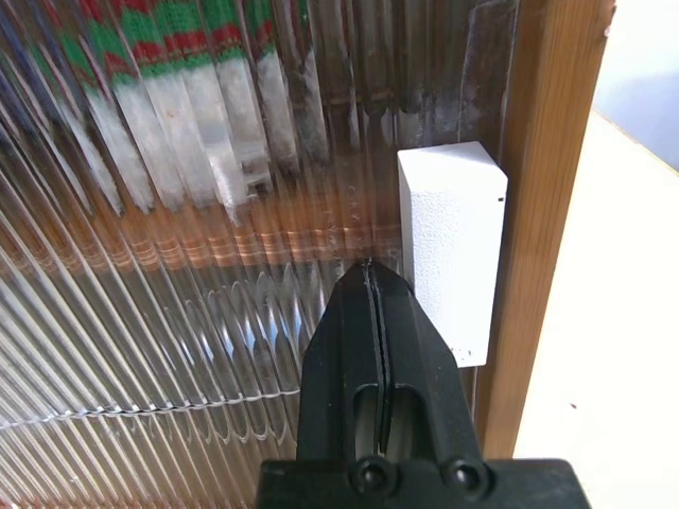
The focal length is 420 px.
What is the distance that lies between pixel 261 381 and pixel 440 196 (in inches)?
3.45

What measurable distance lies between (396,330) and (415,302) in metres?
0.011

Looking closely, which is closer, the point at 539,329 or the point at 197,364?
the point at 539,329

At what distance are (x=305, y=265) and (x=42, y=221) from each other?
66 millimetres

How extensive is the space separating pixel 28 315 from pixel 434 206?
11.9cm

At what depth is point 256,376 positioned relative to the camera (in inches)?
5.24

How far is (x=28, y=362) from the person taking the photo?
0.133 m

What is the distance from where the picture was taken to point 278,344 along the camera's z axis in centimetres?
12.6

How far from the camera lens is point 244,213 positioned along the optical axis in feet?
0.335

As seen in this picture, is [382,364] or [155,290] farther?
[155,290]

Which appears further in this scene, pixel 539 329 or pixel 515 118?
pixel 539 329

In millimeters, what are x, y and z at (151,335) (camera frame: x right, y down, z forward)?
(-54, 24, 124)

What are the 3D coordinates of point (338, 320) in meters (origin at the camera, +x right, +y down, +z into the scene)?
(0.001, 0.013, 0.083)

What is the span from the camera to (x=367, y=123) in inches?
3.60

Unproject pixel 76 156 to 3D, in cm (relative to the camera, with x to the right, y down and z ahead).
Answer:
(-5.7, -2.2, 9.3)

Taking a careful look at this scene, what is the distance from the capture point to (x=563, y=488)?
0.183 ft

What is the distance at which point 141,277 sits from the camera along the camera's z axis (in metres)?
0.112

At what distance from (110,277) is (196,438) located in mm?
73

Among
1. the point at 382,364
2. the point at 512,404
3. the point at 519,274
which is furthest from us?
the point at 512,404

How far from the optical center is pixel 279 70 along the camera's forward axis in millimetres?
84

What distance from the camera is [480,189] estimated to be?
78 mm

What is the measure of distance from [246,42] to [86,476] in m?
0.178

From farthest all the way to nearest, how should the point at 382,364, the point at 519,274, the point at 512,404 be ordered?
1. the point at 512,404
2. the point at 519,274
3. the point at 382,364
